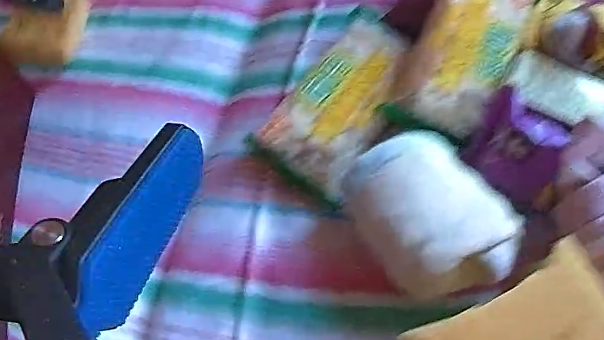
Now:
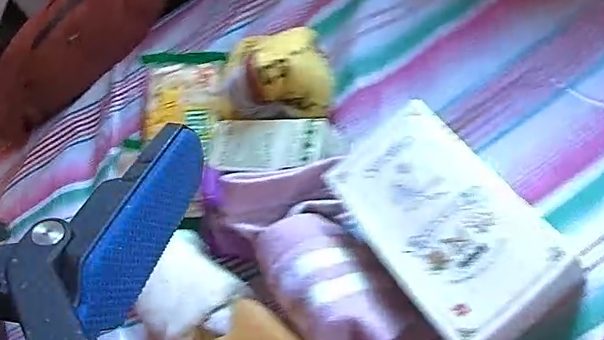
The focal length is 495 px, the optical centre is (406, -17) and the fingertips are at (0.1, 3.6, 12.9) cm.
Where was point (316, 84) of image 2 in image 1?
out of view
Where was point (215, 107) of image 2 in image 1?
[521, 33]
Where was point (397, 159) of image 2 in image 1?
out of view
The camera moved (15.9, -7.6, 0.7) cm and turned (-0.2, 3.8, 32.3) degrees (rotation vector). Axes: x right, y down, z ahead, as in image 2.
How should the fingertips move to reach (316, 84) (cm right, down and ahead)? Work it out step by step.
Match in image 1: out of view, so can't triangulate
Depth by eye ≈ 25.3 cm
Right of the camera ≈ -4.7 cm
Down from the camera ≈ 5.3 cm
Offset = (right, down, depth) − fingertips = (-4.7, 5.3, 25.3) − (0.1, 3.6, 12.9) = (-4.8, 1.7, 12.4) cm
Between the fingers? no
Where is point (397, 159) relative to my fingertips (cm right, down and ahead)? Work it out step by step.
Match in image 1: out of view, so can't triangulate
Depth by eye ≈ 17.6 cm
Right of the camera ≈ -0.3 cm
Down from the camera ≈ 6.5 cm
Offset = (right, down, depth) − fingertips = (-0.3, 6.5, 17.6) − (0.1, 3.6, 12.9) = (-0.4, 2.9, 4.7) cm
Between the fingers? no
